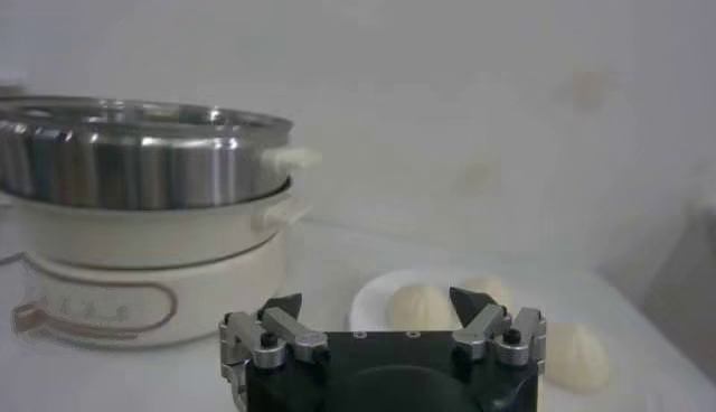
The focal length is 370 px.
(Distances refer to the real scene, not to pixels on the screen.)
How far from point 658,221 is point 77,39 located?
1.135 metres

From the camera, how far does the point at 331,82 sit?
0.684 meters

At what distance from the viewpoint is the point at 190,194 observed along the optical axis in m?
0.322

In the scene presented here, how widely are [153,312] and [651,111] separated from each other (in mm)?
755

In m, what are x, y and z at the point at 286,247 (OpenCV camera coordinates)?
(-0.133, 0.066, 0.655)

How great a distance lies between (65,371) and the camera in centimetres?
33.3

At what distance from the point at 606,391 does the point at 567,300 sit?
235 millimetres

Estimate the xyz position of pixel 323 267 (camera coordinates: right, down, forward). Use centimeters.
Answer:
(-6.2, 9.2, 60.5)

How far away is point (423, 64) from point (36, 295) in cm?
60.9

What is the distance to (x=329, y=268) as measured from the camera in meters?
0.603

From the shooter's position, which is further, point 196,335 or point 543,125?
point 543,125

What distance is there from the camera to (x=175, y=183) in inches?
12.25

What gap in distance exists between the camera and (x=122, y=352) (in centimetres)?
36.2

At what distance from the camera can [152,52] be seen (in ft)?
2.349

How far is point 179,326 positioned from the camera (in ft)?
1.199

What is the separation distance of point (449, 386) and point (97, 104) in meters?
0.576

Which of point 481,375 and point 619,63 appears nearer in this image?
point 481,375

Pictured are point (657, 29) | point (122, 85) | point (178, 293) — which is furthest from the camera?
point (122, 85)

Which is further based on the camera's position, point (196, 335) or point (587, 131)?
point (587, 131)

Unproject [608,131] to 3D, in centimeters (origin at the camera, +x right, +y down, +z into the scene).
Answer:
(41.0, -13.1, 61.3)

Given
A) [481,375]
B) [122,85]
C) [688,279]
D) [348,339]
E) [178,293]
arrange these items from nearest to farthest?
[481,375], [348,339], [178,293], [688,279], [122,85]

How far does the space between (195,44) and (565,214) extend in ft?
2.477

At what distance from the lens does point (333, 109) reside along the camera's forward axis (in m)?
0.694
